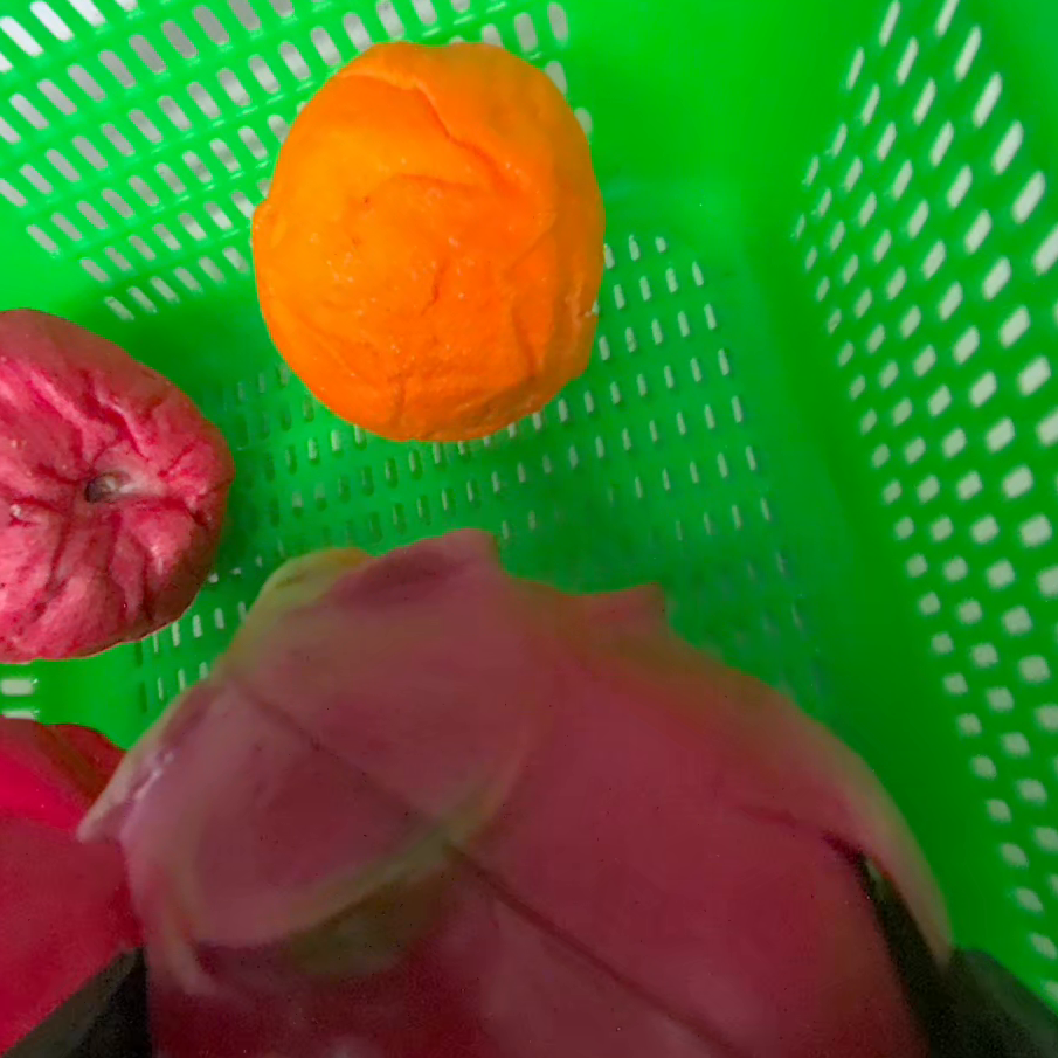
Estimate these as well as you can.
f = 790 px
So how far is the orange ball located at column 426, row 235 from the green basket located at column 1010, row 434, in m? 0.098
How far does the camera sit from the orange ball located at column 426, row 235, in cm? 13.4
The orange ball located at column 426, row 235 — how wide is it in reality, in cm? 6.5
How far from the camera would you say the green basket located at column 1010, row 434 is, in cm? 11.9
